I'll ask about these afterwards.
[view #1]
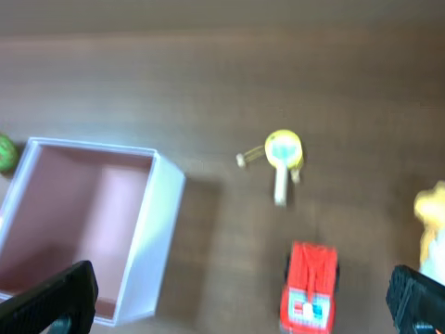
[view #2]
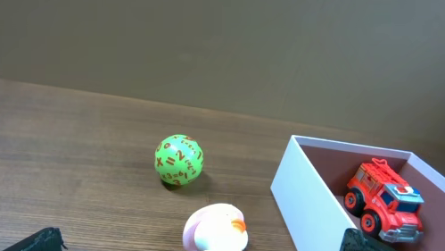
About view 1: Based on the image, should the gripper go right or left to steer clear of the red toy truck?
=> Left.
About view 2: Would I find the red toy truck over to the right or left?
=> Right.
